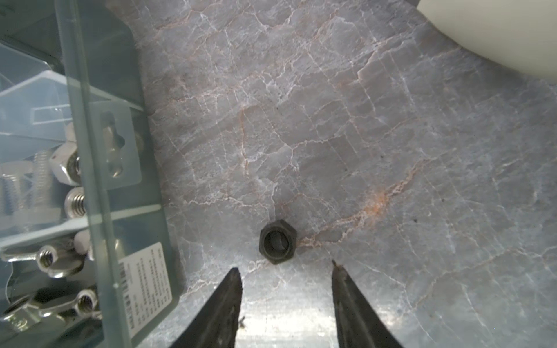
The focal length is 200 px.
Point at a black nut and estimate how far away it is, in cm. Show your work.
Position in the image: (277, 238)
Edges: (263, 228), (293, 255)
Size in the image = sqrt((293 - 263)^2 + (255 - 228)^2) = 40 px
True size ≈ 2.3 cm
Distance = focal length * true size / size in the image = 200 * 2.3 / 40 = 11.5 cm
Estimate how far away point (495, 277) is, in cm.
10.4
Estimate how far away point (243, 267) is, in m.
0.127
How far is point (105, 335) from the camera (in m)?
0.087
